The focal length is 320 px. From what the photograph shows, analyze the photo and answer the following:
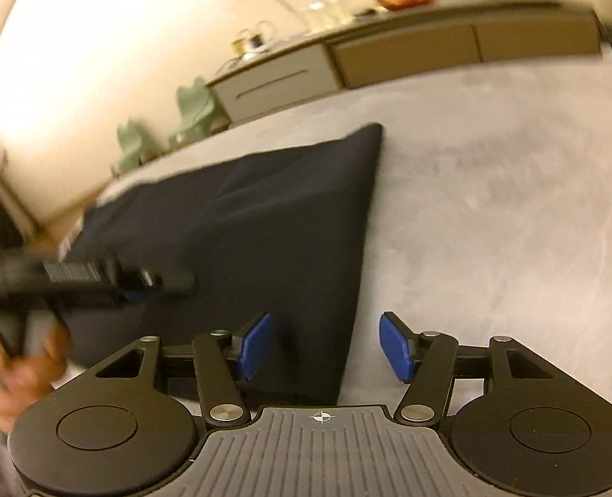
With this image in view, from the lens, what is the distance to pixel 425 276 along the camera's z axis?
0.191 meters

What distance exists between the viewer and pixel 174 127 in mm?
2059

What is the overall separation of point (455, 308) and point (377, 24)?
1.260 metres

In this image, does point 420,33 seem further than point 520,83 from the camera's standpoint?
Yes

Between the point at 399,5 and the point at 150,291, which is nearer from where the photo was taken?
the point at 150,291

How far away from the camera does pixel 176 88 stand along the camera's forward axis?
181.1 centimetres

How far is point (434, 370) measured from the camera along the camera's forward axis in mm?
73

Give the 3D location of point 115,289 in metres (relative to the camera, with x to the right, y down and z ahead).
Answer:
(-0.129, 0.027, 0.188)

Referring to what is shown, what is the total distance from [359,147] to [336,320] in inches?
6.45

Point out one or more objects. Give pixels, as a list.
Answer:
- garment [254,233]

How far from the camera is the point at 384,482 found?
43 millimetres

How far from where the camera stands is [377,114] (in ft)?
1.197

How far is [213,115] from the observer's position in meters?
1.708

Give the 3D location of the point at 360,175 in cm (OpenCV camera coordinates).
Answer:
(4.0, -5.5, 23.6)

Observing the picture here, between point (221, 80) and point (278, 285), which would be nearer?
point (278, 285)

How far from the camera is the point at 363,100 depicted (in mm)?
414

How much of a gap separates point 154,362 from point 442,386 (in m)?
0.072

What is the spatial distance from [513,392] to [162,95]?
234.2 centimetres
